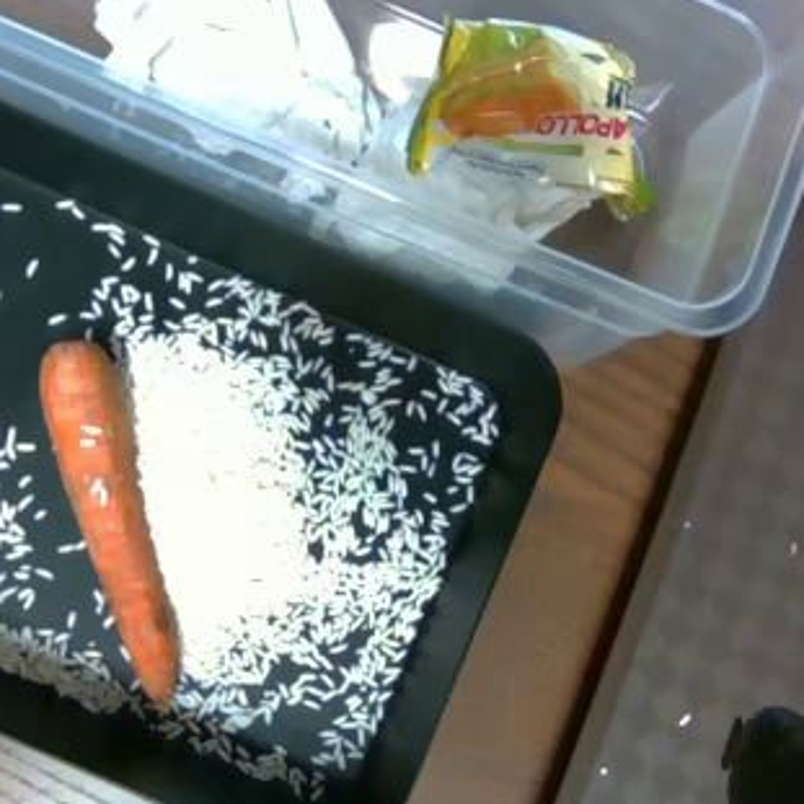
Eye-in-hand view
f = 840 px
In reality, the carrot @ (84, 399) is 2.2 cm wide.
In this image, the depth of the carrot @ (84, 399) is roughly 28.5 cm.
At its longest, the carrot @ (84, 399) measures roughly 12.9 cm.
